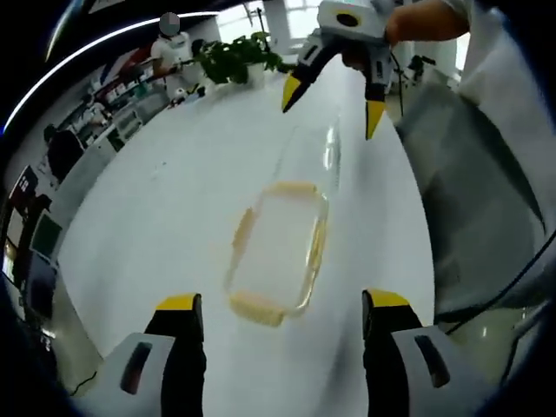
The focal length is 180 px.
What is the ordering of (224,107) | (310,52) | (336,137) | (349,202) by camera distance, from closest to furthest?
(310,52) < (349,202) < (336,137) < (224,107)

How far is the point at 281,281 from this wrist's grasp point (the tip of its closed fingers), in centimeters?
9.7

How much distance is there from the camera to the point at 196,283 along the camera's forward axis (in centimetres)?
22.4

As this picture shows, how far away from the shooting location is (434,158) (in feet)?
0.942

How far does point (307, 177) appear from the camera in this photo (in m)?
0.308

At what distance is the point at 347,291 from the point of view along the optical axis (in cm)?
19.4

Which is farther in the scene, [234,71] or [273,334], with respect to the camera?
[234,71]

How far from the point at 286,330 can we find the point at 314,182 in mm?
223

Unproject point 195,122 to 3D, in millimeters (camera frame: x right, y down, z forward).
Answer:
(-313, -308, 554)

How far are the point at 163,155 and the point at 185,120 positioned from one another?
0.246 m

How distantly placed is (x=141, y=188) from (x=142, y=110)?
264.3cm

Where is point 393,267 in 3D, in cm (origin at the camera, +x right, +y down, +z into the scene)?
(14.2, 7.5, 19.9)

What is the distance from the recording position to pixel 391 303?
0.257 feet

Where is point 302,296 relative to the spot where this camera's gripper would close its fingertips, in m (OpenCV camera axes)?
(0.026, 0.052, 0.075)

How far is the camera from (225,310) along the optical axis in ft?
0.651

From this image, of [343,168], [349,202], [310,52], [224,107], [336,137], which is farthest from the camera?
[224,107]

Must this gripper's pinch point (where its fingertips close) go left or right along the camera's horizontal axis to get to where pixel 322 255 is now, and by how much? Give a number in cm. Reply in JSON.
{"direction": "right", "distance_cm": 5.4}

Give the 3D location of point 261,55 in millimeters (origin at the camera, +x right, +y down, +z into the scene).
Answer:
(-92, -682, 601)

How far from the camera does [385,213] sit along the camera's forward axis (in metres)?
0.246

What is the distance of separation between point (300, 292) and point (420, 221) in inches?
8.18

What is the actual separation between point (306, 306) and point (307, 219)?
0.120 m

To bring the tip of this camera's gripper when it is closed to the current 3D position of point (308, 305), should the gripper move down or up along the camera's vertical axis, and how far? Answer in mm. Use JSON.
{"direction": "down", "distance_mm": 61}

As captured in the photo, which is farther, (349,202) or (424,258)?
(349,202)

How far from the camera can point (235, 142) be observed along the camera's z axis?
0.411 m

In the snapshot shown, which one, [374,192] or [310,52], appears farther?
[374,192]

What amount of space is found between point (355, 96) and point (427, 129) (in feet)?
1.001

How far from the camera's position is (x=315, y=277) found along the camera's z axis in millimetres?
211
